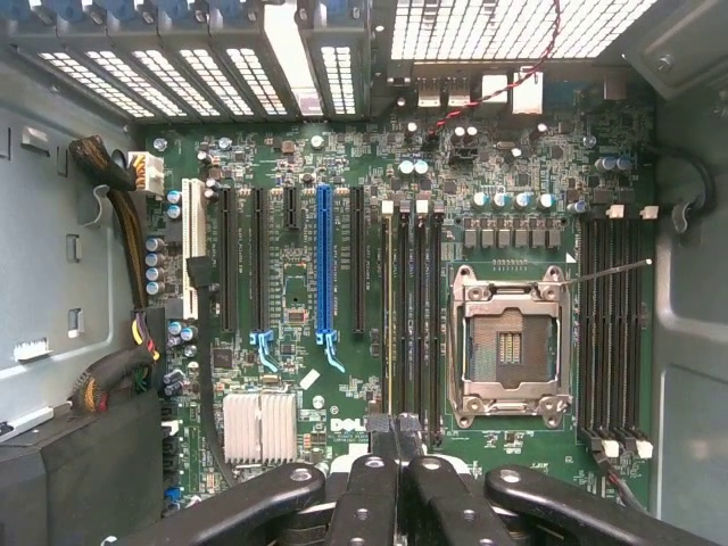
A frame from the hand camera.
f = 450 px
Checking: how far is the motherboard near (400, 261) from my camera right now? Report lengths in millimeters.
Approx. 280mm

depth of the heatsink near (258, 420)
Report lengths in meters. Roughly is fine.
Approx. 0.28m

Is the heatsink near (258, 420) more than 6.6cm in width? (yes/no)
No

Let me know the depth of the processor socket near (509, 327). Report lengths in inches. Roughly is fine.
Approx. 11in

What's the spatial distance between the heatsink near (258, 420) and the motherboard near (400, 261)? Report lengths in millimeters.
Approx. 133mm

